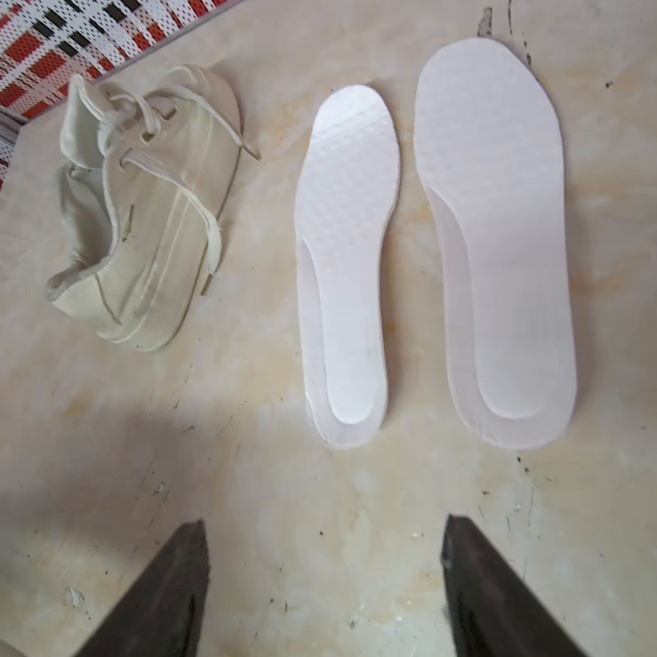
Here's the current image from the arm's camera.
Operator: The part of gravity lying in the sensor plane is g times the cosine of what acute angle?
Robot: 56°
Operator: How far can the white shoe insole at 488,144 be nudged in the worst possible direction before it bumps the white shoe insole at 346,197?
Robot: 0.018 metres
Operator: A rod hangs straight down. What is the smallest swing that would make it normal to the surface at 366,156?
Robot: 4°
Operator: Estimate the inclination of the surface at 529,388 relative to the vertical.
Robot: 85°
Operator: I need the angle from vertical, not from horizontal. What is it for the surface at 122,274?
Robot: 10°
